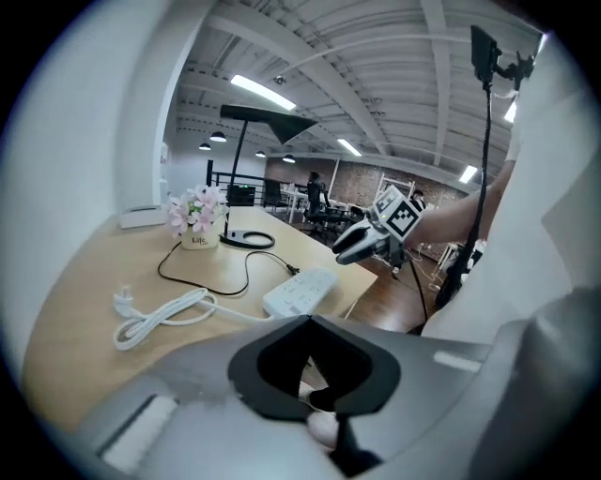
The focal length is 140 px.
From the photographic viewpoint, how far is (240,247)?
0.480m

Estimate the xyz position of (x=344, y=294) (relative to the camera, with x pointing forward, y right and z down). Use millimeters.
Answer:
(369, 115, 145)

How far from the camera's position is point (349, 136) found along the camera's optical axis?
3586mm

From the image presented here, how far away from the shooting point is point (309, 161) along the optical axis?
5.031m

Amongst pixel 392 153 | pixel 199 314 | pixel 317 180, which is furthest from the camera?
pixel 392 153

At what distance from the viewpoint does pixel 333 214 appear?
9.329ft

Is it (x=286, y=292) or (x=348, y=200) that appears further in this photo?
(x=348, y=200)

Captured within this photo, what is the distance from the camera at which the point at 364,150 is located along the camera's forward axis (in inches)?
154.72

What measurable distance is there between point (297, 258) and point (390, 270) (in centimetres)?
238.3

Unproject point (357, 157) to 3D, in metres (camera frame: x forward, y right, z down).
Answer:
(4.200, 1.856, -2.860)

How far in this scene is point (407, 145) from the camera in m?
2.749

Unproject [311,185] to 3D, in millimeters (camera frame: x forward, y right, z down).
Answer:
(2360, 157, -998)

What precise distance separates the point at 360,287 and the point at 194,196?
0.547 metres

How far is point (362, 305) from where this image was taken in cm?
135.4

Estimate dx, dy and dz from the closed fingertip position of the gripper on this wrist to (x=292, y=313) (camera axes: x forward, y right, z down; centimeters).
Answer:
(13.7, -2.6, 7.9)

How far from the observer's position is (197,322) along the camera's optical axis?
19.9cm

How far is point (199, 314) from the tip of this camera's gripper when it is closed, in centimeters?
23.9

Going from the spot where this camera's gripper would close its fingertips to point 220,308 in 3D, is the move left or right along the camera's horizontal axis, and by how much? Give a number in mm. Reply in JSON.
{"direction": "left", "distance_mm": 155}

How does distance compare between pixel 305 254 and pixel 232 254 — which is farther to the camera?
pixel 305 254

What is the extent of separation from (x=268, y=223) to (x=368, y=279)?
23.00 inches

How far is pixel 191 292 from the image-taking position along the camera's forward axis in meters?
0.236

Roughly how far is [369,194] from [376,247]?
474.4cm

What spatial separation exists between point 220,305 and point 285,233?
492 millimetres

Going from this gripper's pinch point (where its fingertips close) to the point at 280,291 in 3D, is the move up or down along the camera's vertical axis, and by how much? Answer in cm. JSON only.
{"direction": "down", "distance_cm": 5.3}

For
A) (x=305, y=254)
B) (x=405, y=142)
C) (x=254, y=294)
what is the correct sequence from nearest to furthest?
(x=254, y=294), (x=305, y=254), (x=405, y=142)

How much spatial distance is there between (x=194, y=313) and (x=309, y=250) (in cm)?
44.6
